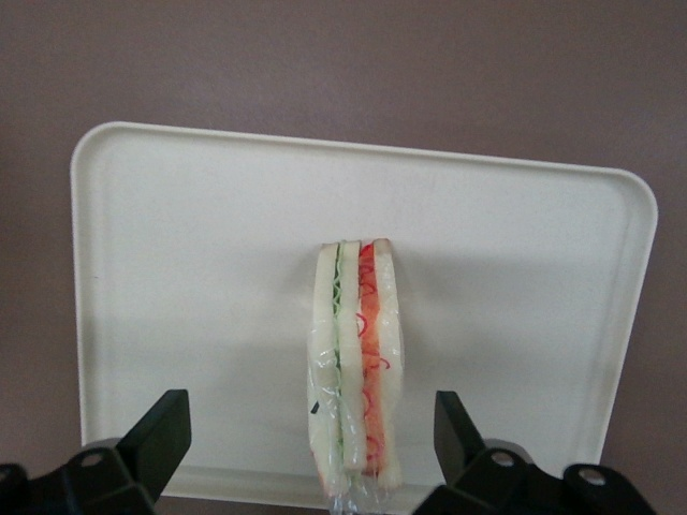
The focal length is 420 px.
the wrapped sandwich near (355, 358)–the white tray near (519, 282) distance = 13.3 centimetres
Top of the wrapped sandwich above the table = 8.5 centimetres
